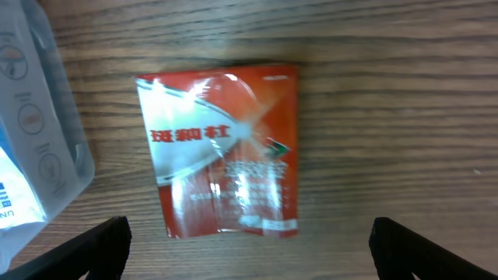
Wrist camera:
Input: If I want the jaws centered on the red packet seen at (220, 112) vertically in the wrist view, how far up or down do I go?
Output: up by 3.6 cm
Input: What's the left-right separation from the fingertips to the red packet?
Output: left by 1.1 cm
Input: Along the approach axis only, how far from the fingertips to the red packet?
Output: 3.3 cm
